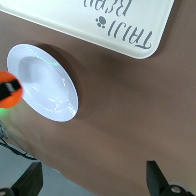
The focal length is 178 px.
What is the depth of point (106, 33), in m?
0.315
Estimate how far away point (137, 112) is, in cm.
39.2
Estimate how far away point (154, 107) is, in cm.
36.2
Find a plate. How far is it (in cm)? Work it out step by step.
Position in the image: (48, 85)
Edge pixels: (23, 44), (64, 121)
Apparent size = sqrt((64 - 23)**2 + (121 - 44)**2) = 87 px
Physical size ~ 21.3 cm
Distance = focal length * physical size / apparent size = 178 * 21.3 / 87 = 43.6 cm
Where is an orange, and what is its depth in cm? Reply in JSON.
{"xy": [15, 98], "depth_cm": 34.1}
